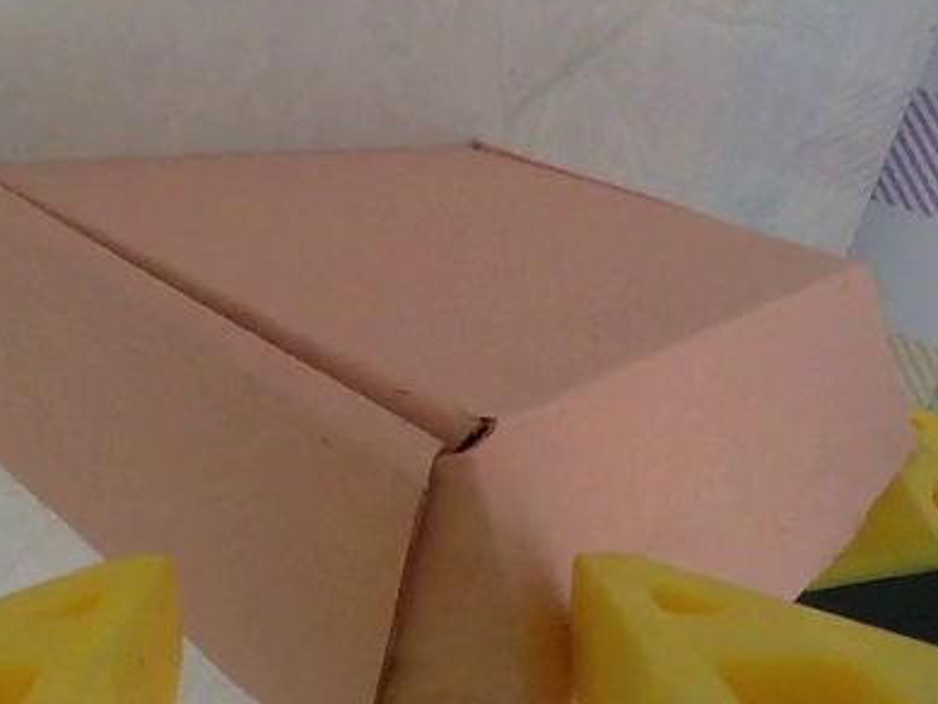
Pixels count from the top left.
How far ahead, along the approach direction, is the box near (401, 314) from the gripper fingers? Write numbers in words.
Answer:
Thirty-two millimetres.
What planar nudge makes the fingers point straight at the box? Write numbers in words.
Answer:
Four millimetres right; fourteen millimetres up.
